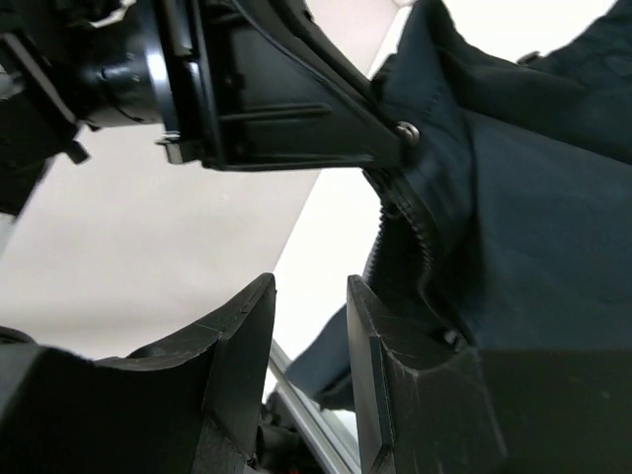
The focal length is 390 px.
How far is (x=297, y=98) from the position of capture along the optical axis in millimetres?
164

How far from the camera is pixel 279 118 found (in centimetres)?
16.9

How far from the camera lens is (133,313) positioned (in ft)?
2.241

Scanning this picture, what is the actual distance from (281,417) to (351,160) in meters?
0.537

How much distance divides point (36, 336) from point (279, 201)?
0.469 m

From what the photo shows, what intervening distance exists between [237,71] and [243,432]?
5.59 inches

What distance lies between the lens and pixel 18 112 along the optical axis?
198 millimetres

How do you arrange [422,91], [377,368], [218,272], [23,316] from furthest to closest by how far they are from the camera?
[218,272] → [23,316] → [422,91] → [377,368]

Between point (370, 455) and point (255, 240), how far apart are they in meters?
0.698

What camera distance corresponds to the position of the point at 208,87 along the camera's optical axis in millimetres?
164

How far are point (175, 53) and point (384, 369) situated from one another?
0.525ft

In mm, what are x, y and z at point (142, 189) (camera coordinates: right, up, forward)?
(-307, 76, 650)

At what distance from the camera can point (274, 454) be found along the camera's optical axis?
0.503 meters

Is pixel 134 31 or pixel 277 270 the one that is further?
pixel 277 270

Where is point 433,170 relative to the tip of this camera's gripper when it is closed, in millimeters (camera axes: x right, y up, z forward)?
(49, 45, 6)

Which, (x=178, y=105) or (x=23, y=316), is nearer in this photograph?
(x=178, y=105)

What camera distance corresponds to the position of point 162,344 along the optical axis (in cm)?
8.2

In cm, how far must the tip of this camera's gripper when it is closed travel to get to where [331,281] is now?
49.2

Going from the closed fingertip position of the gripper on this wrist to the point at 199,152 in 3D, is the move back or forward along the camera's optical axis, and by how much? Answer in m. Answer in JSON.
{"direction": "forward", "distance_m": 0.028}

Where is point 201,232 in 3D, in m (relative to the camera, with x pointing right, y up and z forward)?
(-0.226, 0.003, 0.712)

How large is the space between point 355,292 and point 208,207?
2.064ft

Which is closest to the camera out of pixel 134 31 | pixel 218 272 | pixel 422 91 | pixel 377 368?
pixel 377 368

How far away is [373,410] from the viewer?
0.077 m

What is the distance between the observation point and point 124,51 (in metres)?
0.191

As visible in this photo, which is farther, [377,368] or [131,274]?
[131,274]

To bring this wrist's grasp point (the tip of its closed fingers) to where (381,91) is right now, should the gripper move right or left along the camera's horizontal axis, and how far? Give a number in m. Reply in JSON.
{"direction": "right", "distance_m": 0.029}

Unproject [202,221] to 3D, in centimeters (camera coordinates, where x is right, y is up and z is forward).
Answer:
(-22.3, 2.3, 70.8)
